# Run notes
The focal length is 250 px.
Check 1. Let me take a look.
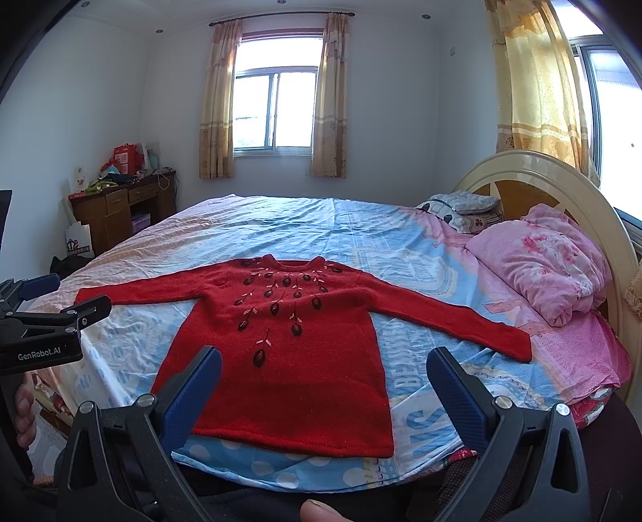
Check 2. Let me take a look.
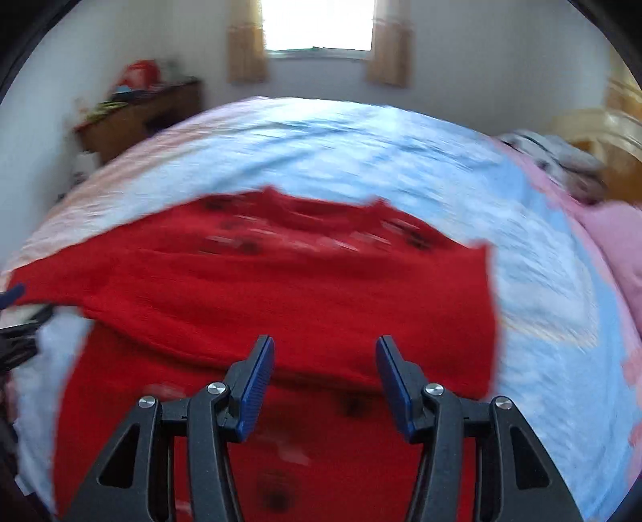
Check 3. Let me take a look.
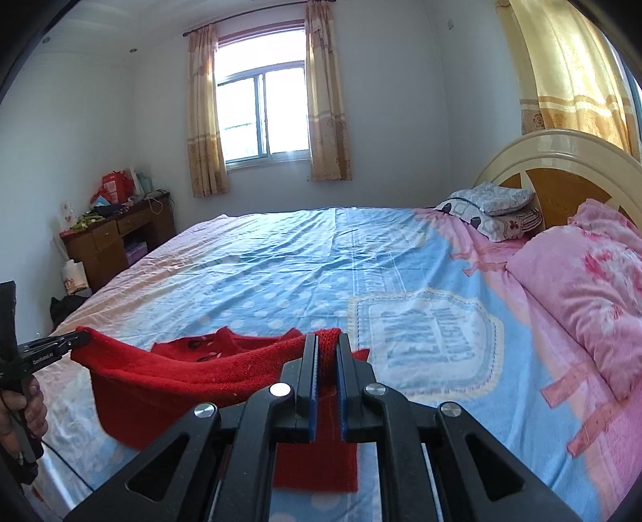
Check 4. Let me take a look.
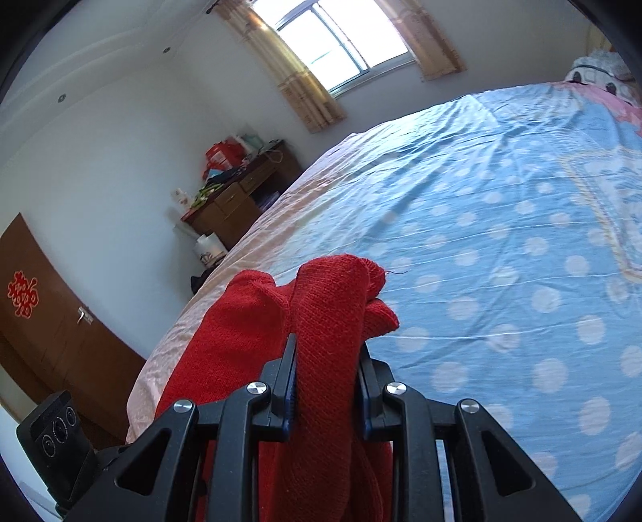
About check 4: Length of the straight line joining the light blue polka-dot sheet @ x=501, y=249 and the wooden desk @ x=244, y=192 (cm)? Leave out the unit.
199.6

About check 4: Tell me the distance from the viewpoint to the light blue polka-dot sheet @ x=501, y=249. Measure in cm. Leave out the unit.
21.8

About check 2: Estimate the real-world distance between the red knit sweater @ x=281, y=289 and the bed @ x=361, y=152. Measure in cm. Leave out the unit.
37.2

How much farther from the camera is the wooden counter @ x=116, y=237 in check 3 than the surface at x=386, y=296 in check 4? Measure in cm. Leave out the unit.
118.4

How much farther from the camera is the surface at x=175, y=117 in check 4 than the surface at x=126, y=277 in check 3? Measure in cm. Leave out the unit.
110.4

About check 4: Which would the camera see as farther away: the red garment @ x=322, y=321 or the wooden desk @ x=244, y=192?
wooden desk

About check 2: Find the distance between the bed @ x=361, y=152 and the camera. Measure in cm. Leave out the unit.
44.0

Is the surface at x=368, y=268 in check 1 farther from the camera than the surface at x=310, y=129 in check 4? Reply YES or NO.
NO.

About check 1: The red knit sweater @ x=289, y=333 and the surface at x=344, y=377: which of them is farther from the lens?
red knit sweater @ x=289, y=333

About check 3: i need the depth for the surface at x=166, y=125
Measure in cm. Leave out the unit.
183.0

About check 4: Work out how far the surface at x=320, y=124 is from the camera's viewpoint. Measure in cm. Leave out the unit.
190.9

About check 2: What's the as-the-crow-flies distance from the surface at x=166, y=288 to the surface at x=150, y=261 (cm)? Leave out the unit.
5.4

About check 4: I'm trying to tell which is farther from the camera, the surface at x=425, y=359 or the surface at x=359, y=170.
surface at x=359, y=170

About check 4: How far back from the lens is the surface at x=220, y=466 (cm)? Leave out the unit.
4.5

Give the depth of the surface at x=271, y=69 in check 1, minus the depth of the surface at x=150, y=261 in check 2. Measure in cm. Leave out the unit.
162.4

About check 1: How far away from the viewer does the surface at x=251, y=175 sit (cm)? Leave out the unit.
231.0

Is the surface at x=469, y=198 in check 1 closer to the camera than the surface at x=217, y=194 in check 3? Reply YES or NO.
YES.

